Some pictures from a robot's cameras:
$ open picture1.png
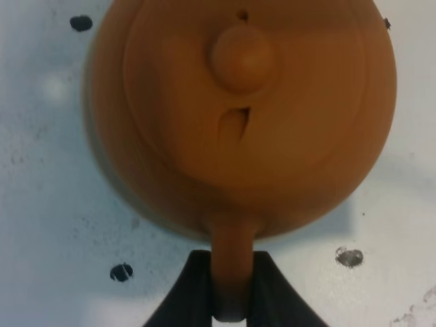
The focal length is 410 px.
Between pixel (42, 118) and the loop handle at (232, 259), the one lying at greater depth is pixel (42, 118).
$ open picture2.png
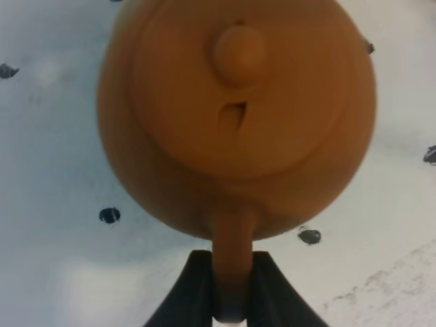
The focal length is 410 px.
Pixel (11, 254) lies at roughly 178mm from the camera.
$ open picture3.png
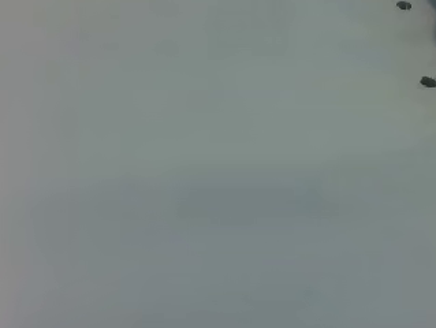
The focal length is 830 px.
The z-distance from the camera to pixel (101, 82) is 475mm.
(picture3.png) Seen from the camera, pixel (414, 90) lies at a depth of 453mm.
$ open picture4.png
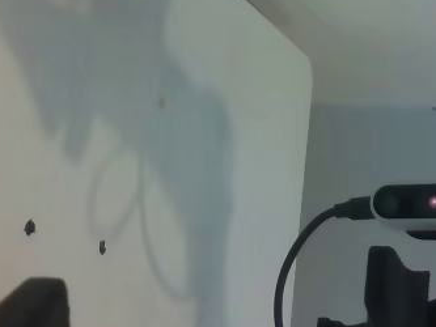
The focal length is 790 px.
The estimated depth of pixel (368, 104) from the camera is 994mm.
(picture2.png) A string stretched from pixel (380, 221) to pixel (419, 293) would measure 38mm.
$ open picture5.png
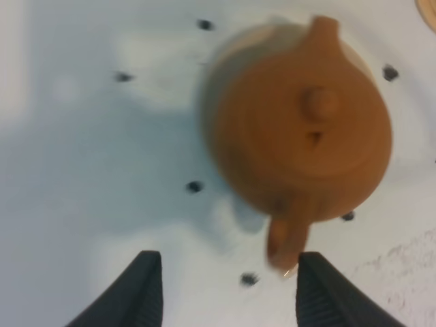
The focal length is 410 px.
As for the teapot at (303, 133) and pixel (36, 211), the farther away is pixel (36, 211).
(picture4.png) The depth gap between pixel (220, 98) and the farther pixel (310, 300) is 399mm.
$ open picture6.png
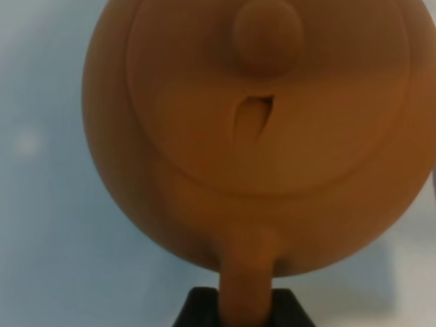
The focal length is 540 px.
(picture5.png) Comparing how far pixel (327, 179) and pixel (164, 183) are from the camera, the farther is pixel (164, 183).
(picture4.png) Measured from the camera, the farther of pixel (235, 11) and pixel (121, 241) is pixel (235, 11).
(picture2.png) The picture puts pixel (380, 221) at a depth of 192mm.
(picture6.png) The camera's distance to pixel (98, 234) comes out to 176mm.
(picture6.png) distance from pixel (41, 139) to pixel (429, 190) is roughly 127mm
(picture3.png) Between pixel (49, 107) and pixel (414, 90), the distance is 201mm.
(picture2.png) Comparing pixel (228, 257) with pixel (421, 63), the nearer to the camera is pixel (228, 257).
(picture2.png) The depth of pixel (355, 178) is 191mm.
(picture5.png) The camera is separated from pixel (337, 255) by 243mm.
